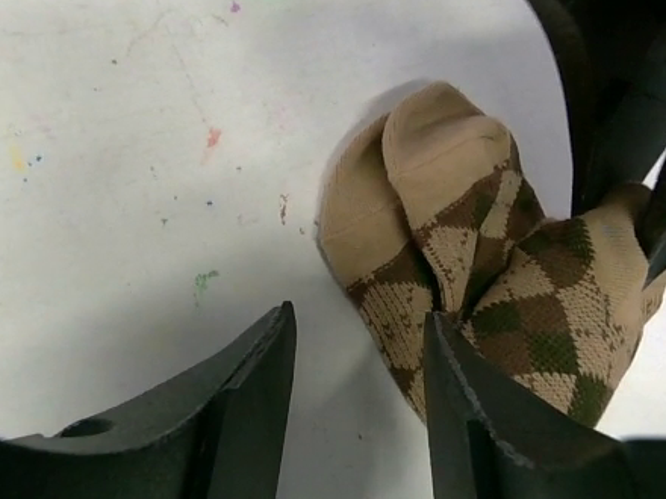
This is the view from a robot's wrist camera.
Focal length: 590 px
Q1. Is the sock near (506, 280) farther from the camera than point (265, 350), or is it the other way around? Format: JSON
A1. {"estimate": "sock near (506, 280)"}

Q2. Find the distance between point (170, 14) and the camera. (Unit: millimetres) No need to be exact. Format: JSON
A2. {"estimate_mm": 166}

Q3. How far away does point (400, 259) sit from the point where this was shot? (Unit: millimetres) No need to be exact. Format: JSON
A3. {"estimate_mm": 170}

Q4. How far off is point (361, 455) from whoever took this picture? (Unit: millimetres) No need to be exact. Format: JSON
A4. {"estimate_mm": 170}

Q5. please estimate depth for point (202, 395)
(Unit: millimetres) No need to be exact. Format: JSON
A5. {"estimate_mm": 90}

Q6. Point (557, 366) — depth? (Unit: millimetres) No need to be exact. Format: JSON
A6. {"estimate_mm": 159}

